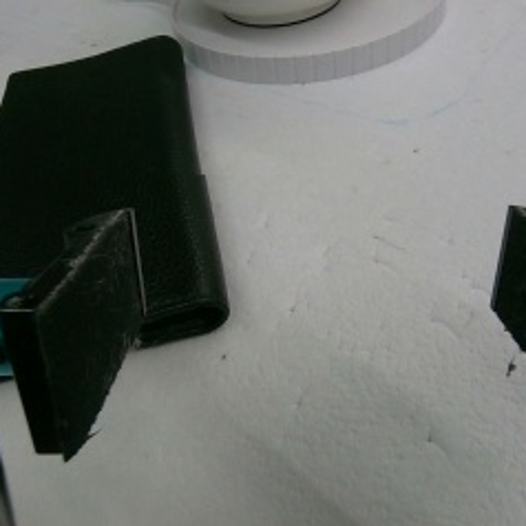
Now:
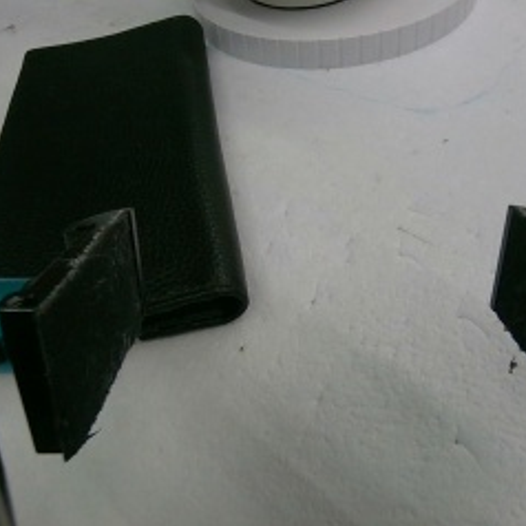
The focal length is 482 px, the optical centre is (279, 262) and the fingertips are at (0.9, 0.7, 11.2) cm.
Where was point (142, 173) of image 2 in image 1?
[125, 189]
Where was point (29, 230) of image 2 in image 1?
[17, 247]
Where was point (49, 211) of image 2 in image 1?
[36, 227]
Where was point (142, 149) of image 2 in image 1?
[124, 166]
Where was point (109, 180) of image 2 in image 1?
[93, 196]
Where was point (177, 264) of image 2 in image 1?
[160, 276]
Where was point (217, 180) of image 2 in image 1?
[198, 194]
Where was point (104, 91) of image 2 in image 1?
[86, 111]
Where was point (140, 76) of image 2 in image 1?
[120, 95]
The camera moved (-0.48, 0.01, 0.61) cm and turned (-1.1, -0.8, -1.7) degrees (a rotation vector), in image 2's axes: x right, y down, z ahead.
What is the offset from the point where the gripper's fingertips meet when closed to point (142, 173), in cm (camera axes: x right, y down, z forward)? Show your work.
Same point in image 1: (125, 189)
Lens distortion: small
Without the rotation = (125, 189) rotated by (1.1, 0.8, 1.7) degrees = (134, 175)
Disparity in x = 134 − 142 = -8 px, too small to triangulate
Estimated depth ≈ 17.5 cm
Right of the camera = (x − centre x) × depth / focal length = (142 − 279) × 17.5 / 482 = -5.0 cm
Down from the camera = (y − centre y) × depth / focal length = (173 − 262) × 17.5 / 482 = -3.2 cm
From the fingertips = (right, down, depth) − fingertips = (-5.0, -3.2, 17.5) − (0.9, 0.7, 11.2) = (-5.9, -3.9, 6.3) cm
Between the fingers? no
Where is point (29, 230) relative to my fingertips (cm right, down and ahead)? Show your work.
Same point in image 1: (17, 247)
Lens distortion: small
Without the rotation = (17, 247) rotated by (1.1, 0.8, 1.7) degrees = (26, 230)
Disparity in x = 26 − 29 = -3 px, too small to triangulate
Estimated depth ≈ 16.4 cm
Right of the camera = (x − centre x) × depth / focal length = (29 − 279) × 16.4 / 482 = -8.5 cm
Down from the camera = (y − centre y) × depth / focal length = (230 − 262) × 16.4 / 482 = -1.1 cm
From the fingertips = (right, down, depth) − fingertips = (-8.5, -1.1, 16.4) − (0.9, 0.7, 11.2) = (-9.4, -1.8, 5.2) cm
Between the fingers? no
